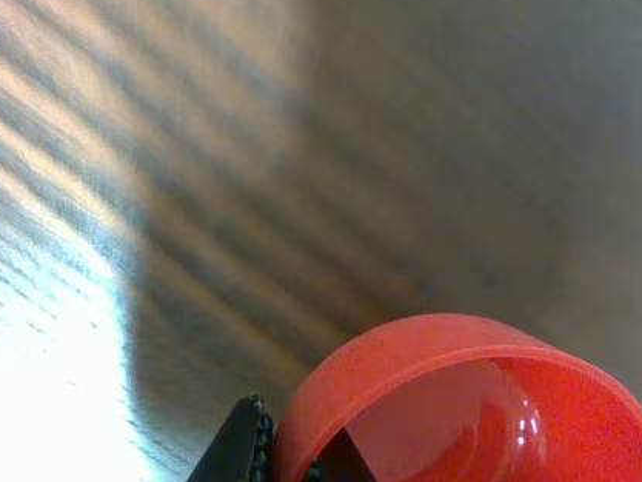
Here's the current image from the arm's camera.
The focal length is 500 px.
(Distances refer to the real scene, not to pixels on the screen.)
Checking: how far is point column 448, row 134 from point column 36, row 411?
approximately 4 inches
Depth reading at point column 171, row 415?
approximately 4 inches
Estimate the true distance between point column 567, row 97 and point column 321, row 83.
approximately 2 inches
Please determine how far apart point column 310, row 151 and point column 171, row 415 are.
approximately 3 inches
